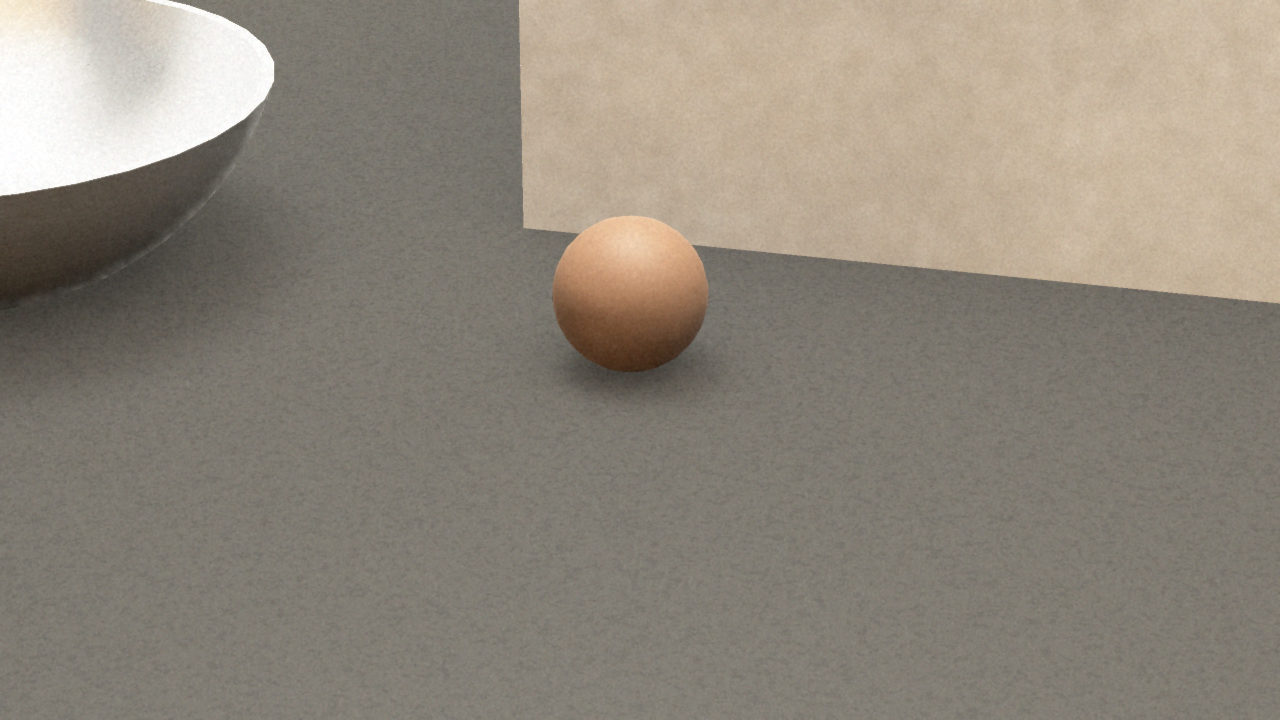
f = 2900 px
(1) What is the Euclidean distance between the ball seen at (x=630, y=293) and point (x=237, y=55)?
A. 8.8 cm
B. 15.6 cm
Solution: B
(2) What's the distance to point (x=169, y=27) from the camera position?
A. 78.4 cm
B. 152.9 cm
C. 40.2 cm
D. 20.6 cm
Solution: A
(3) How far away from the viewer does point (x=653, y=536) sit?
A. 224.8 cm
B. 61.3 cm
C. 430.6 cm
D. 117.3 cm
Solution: B
